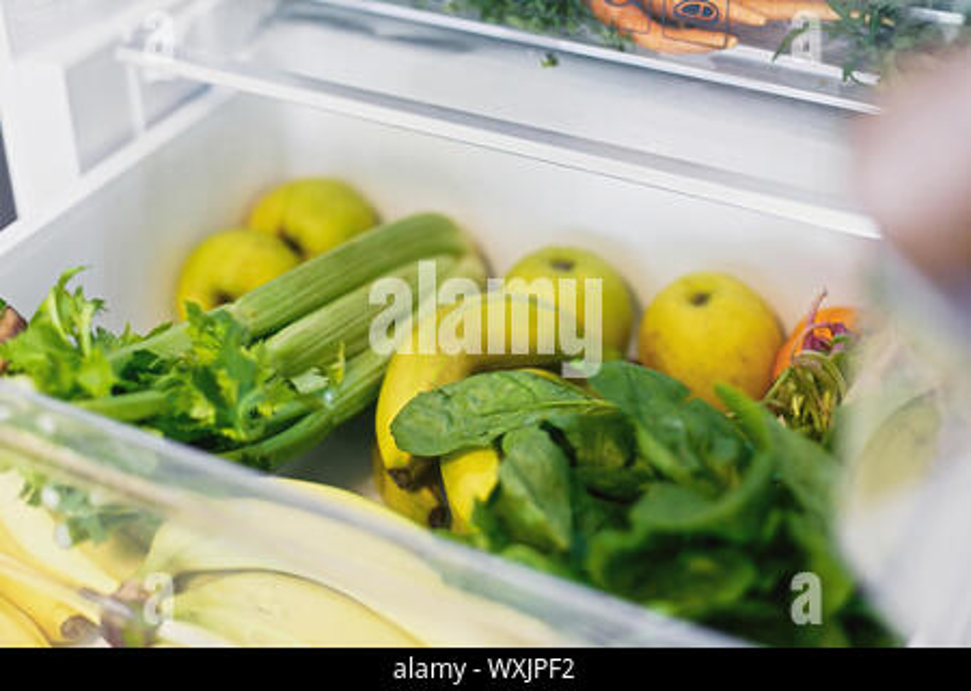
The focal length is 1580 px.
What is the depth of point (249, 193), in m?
0.994
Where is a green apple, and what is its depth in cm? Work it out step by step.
Pixel: (313, 214)
Endpoints: (251, 214), (376, 214)
Apparent size = 376 − 251 = 125 px
Physical size ≈ 7.6 cm
Distance from the camera = focal length × physical size / apparent size = 1580 × 7.6 / 125 = 96.1 cm
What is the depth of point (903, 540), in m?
0.617
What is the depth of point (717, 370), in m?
0.859
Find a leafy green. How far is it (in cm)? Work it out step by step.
Pixel: (652, 497)
Endpoints: (415, 402), (890, 640)
Apparent size = √((890 − 415)² + (640 − 402)²) = 531 px
Physical size ≈ 22.0 cm
Distance from the camera = focal length × physical size / apparent size = 1580 × 22.0 / 531 = 65.5 cm
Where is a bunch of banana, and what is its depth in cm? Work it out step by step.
Pixel: (316, 592)
Endpoints: (139, 571), (549, 635)
Apparent size = √((549 − 139)² + (635 − 571)²) = 415 px
Physical size ≈ 17.7 cm
Distance from the camera = focal length × physical size / apparent size = 1580 × 17.7 / 415 = 67.4 cm
